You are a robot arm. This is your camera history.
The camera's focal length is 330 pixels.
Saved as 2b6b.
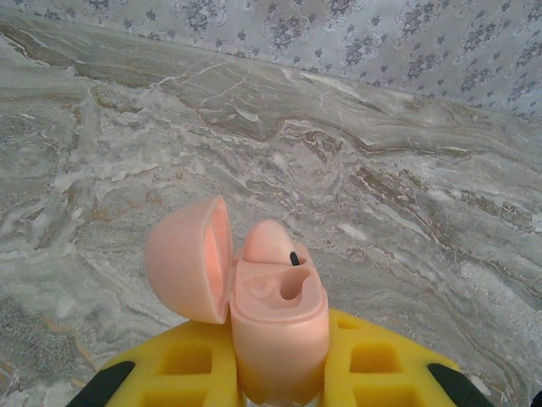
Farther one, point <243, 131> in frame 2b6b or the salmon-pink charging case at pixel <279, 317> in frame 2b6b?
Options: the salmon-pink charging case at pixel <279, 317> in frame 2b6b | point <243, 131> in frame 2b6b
point <243, 131> in frame 2b6b

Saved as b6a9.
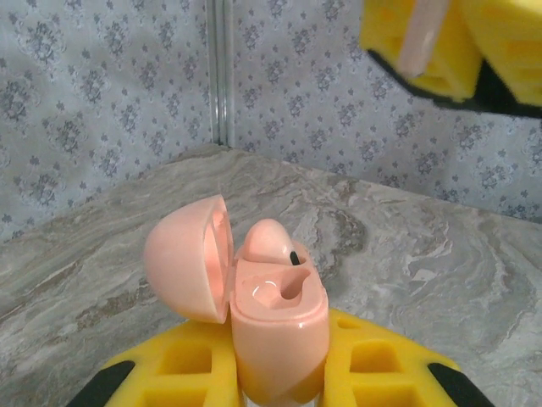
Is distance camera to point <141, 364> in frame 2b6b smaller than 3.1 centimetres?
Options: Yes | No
No

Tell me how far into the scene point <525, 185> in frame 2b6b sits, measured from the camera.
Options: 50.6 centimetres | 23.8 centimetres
50.6 centimetres

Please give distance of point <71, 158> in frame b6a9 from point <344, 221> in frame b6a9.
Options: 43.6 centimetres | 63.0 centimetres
43.6 centimetres

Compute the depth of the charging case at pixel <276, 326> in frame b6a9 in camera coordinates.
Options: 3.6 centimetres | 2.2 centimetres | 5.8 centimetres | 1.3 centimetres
5.8 centimetres

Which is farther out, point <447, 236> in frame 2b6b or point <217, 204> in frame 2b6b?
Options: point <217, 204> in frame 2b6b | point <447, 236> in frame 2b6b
point <447, 236> in frame 2b6b

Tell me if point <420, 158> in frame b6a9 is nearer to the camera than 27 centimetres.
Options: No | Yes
No

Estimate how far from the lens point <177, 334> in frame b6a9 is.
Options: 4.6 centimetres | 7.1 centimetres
7.1 centimetres

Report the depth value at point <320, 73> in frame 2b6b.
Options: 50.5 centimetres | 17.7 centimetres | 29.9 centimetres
50.5 centimetres

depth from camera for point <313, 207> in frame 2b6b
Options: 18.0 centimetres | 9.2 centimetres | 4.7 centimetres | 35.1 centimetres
35.1 centimetres

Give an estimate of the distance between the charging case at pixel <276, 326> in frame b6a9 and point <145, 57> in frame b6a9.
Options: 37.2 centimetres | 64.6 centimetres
64.6 centimetres

